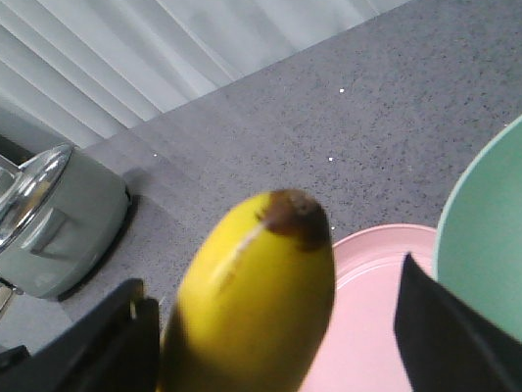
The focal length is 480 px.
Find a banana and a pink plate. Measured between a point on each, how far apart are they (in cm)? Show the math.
Banana: at (247, 325), depth ≈ 10.0 cm
Pink plate: at (356, 384), depth ≈ 34.5 cm
Offset in the image plane ≈ 13.5 cm
Depth offset = 34.5 − 10.0 = 24.5 cm
Straight-line distance = √(offset in the image plane² + depth offset²) = √(13.5² + 24.5²) = 28.0 cm
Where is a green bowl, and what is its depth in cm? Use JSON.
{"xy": [508, 243], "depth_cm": 27.1}
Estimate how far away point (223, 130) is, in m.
0.800
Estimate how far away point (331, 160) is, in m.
0.542
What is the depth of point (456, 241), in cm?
25.7
